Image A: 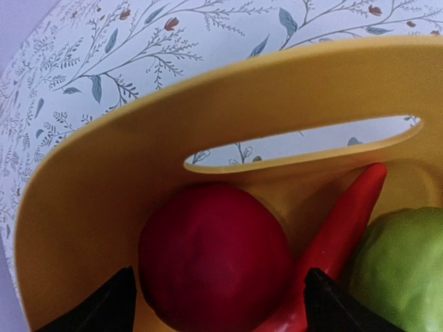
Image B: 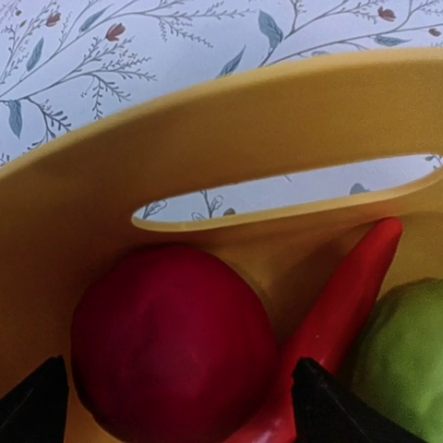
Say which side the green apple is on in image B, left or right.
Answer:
right
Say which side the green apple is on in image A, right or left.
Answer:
right
